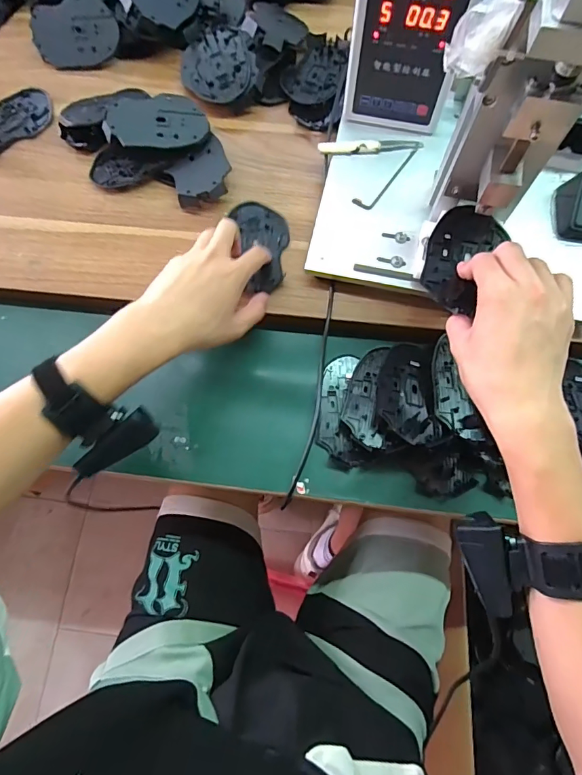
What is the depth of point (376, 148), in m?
0.483
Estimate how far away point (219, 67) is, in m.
0.524
